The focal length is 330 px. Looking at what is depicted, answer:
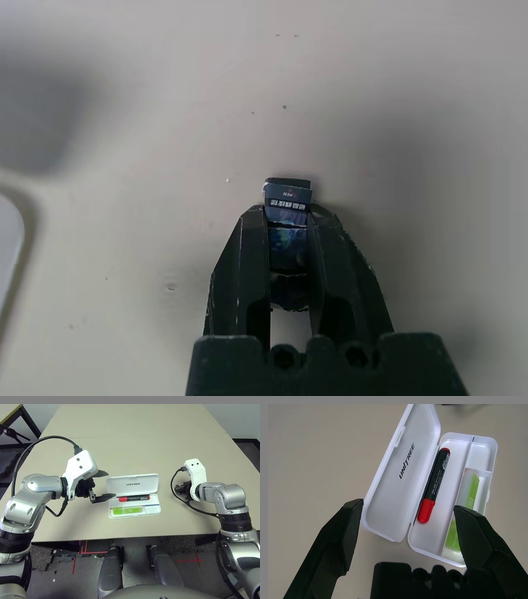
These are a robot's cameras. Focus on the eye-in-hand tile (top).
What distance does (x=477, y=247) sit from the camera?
0.115 m

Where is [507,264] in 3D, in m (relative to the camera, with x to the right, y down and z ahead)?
(0.088, 0.024, 0.114)

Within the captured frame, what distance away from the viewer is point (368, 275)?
8.5 centimetres

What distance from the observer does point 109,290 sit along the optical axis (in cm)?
12.0

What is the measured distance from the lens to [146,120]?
0.126 meters

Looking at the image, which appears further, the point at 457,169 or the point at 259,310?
the point at 457,169

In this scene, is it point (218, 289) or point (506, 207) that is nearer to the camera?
point (218, 289)

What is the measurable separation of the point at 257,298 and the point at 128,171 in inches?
3.00

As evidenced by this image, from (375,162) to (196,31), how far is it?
0.087 m

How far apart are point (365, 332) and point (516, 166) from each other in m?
0.094

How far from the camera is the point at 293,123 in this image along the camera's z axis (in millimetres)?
123

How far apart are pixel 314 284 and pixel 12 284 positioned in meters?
0.112

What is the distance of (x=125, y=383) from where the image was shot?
0.117 m

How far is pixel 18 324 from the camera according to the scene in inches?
4.76

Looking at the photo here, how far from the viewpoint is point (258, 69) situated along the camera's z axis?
0.125 m

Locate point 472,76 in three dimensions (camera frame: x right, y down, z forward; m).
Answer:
(0.080, -0.045, 0.121)

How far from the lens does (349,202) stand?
0.120 m

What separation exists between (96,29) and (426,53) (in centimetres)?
13.1

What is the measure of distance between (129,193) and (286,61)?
78mm

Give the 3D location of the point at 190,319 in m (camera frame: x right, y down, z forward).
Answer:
(-0.025, 0.045, 0.118)

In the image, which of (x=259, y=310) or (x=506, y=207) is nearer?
(x=259, y=310)
